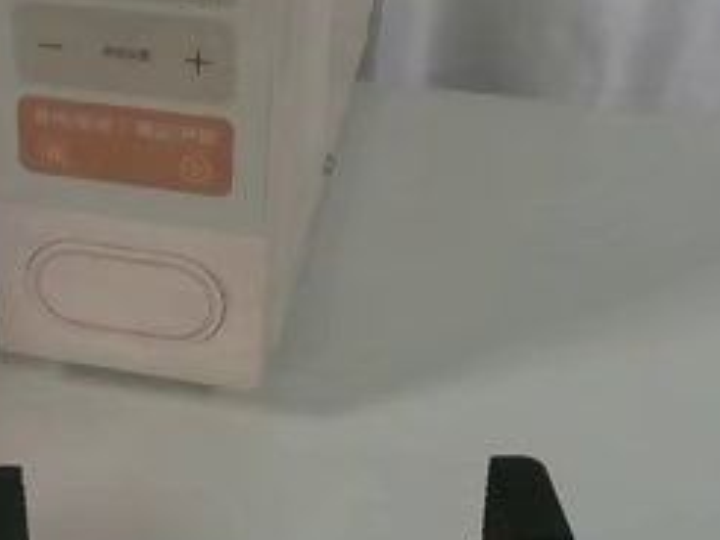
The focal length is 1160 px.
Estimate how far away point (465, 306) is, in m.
0.396
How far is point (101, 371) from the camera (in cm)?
35.9
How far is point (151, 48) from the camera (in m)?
0.292
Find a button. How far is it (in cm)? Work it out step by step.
Position in the image: (95, 283)
Endpoints: (32, 277), (223, 305)
Size in the image = √((223 - 32)² + (305 - 277)²) = 193 px
Physical size ≈ 5.5 cm
Depth = focal length × physical size / size in the image = 1160 × 5.5 / 193 = 33.1 cm
